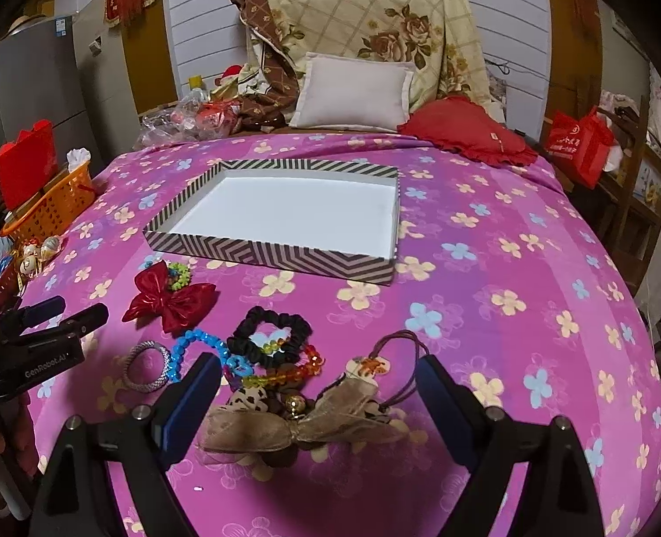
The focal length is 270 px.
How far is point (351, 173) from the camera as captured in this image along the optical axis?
42.2 cm

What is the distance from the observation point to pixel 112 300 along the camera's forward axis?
26.0 cm

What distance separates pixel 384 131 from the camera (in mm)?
791

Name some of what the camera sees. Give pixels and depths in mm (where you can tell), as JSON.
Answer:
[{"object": "striped box", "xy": [284, 253], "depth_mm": 267}, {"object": "black scrunchie", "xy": [269, 336], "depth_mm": 228}, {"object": "tan gauze bow", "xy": [298, 426], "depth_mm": 138}, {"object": "red bow", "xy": [170, 301], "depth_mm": 238}, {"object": "silver woven bangle", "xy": [148, 367]}, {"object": "blue bead bracelet", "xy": [192, 345]}]

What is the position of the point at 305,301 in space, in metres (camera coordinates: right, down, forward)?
(-0.024, 0.032, 0.258)

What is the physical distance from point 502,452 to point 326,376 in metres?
0.165

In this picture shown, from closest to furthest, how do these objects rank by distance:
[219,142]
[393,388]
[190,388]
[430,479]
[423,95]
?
[190,388] < [430,479] < [393,388] < [219,142] < [423,95]

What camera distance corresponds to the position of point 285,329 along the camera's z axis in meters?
0.234

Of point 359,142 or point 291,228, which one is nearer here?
point 291,228

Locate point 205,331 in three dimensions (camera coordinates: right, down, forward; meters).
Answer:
(-0.120, 0.060, 0.232)

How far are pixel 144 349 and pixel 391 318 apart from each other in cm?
24.4

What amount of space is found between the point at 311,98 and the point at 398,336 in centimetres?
90.8

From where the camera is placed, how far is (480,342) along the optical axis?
8.48 inches

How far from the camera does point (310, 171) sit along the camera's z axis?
43.6cm

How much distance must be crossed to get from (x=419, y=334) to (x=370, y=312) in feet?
0.164

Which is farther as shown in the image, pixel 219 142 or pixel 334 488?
pixel 219 142

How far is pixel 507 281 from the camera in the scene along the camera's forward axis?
0.269 meters

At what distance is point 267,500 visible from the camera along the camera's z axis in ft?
0.419
